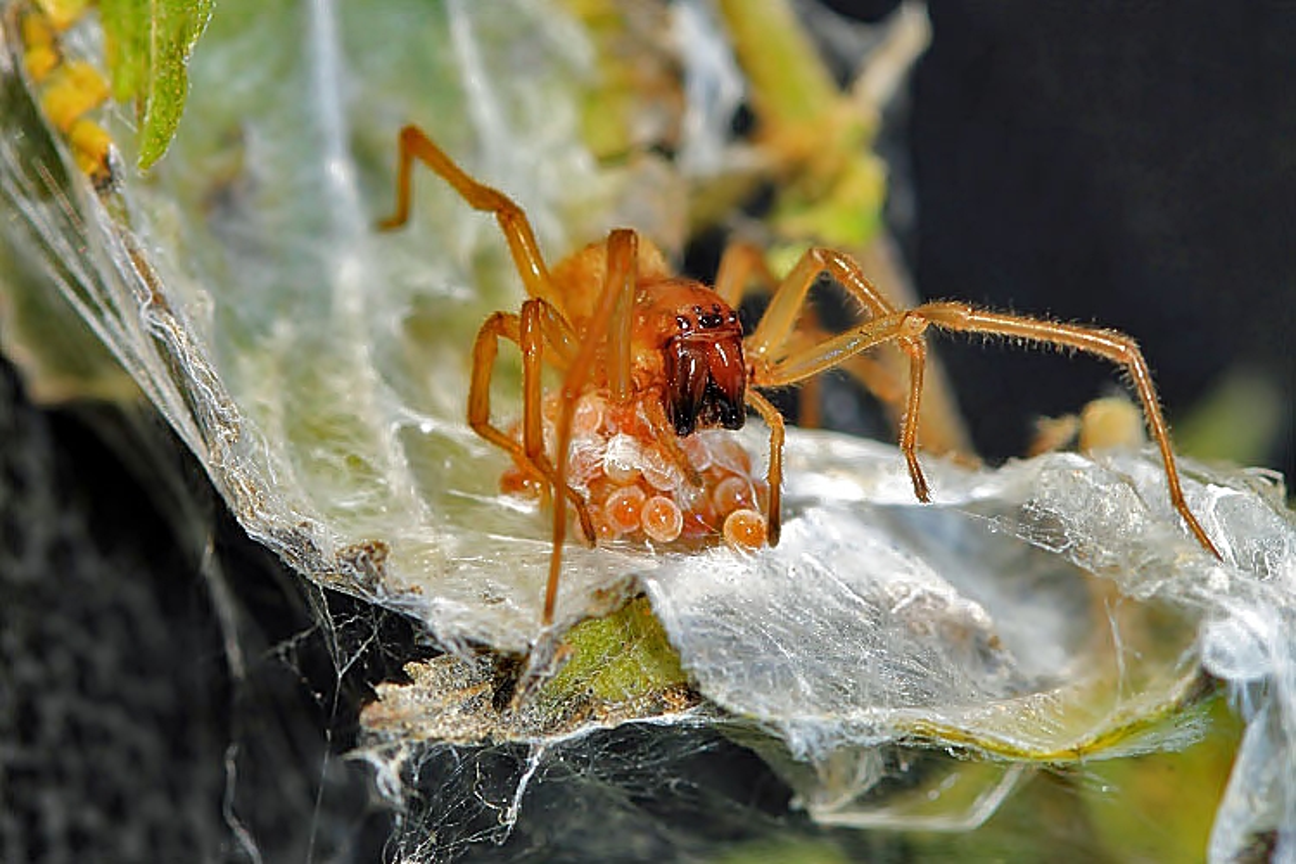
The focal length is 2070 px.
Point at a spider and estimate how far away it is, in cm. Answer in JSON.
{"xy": [697, 368], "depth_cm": 5.6}
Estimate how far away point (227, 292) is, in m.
0.061
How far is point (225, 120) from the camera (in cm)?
6.3
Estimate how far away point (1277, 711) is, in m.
0.047
